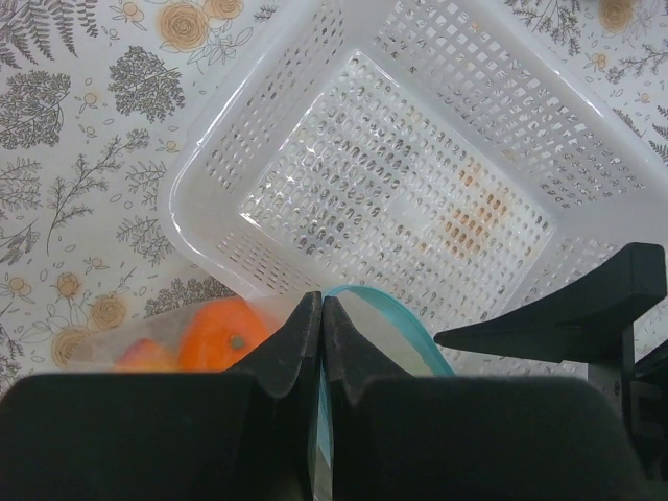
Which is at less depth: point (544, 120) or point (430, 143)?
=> point (544, 120)
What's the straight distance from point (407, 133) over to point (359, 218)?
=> 9.3 centimetres
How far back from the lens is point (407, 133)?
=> 38.4 centimetres
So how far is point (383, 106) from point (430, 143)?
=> 5.6 centimetres
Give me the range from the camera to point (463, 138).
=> 39.2 centimetres
